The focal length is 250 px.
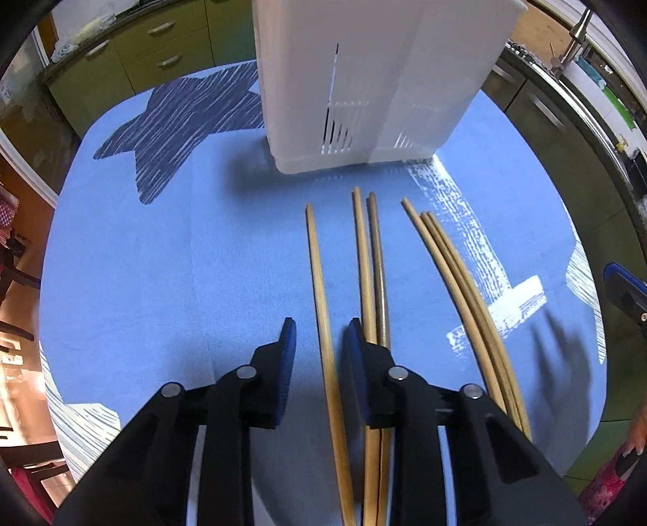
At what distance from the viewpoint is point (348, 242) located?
150 mm

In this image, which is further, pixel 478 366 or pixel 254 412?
pixel 478 366

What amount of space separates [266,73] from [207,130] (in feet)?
0.38

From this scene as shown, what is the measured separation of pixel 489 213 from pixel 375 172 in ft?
0.34

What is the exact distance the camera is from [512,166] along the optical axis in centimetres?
20.2

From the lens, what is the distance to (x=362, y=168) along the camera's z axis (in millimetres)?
170

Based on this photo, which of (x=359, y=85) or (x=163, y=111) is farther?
(x=163, y=111)

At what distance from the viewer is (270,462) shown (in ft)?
0.34

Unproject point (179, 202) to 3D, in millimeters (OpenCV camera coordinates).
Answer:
(-99, -44, 149)

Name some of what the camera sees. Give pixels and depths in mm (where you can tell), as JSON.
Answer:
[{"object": "white utensil holder", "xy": [364, 81], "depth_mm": 98}, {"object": "sink", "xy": [542, 73]}, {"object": "blue tablecloth", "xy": [162, 263], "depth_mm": 134}]

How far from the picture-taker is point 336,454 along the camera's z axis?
0.348ft

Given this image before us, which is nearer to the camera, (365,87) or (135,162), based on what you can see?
(365,87)

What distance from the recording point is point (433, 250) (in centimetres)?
15.1

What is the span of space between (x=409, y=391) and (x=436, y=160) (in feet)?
0.62

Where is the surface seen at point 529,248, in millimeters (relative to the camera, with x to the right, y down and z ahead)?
(187, -16, 165)

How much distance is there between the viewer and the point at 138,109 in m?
0.19

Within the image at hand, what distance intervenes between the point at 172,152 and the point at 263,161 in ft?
0.28

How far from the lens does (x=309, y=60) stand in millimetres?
81
